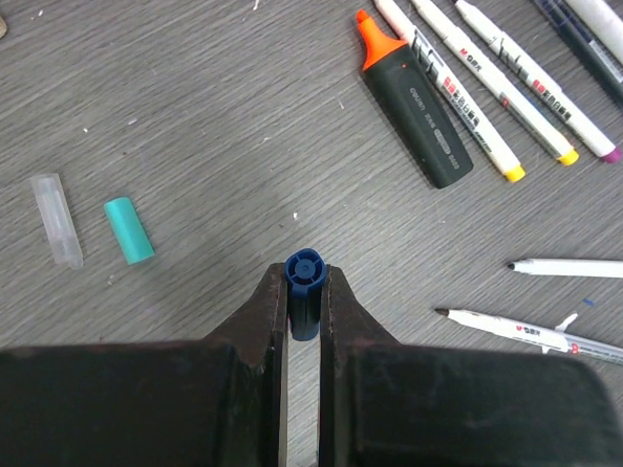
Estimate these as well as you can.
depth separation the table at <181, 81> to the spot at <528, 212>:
1.3 inches
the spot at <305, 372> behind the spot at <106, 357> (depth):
6.9 inches
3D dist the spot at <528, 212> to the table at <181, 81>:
7.8 inches
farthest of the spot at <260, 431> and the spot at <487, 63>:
the spot at <487, 63>
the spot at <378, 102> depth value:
8.5 inches
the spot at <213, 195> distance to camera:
7.9 inches
